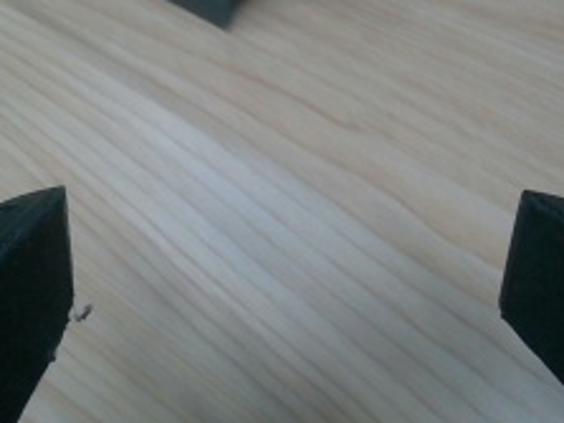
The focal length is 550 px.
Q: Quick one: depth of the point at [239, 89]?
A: approximately 18.8 cm
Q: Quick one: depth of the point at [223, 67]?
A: approximately 19.3 cm
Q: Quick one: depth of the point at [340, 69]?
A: approximately 19.5 cm
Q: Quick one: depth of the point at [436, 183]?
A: approximately 17.3 cm
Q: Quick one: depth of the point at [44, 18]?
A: approximately 20.2 cm
